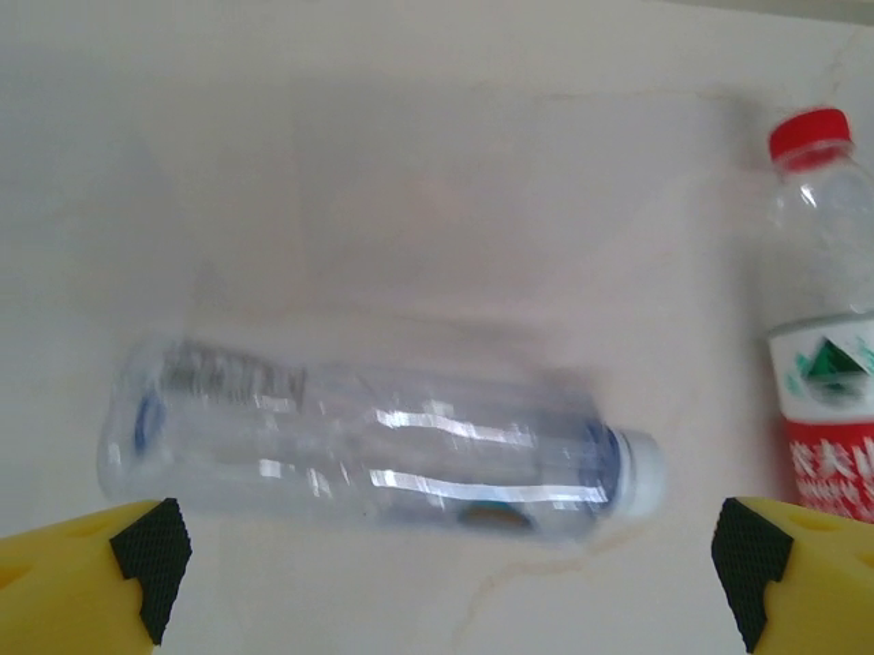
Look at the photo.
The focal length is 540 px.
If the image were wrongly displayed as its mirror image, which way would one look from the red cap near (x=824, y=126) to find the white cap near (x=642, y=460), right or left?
right
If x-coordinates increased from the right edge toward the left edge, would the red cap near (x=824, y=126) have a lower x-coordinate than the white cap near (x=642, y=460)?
yes
